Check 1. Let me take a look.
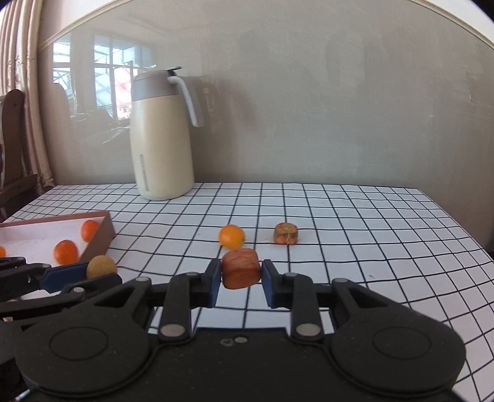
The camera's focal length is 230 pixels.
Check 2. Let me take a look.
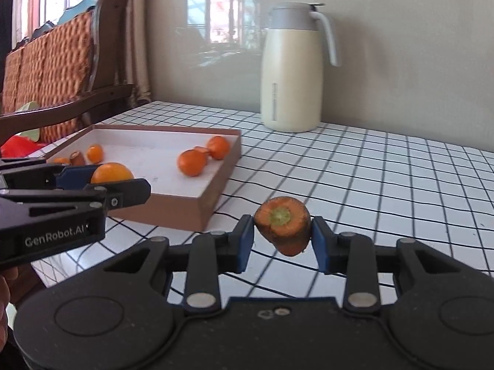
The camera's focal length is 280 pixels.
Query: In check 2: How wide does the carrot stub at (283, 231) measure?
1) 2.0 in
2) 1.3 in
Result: 2) 1.3 in
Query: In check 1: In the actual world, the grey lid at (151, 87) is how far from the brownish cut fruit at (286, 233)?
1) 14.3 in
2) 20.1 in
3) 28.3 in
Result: 1) 14.3 in
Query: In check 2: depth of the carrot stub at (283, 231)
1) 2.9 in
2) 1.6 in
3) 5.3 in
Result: 3) 5.3 in
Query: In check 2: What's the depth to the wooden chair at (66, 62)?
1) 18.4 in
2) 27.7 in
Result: 2) 27.7 in
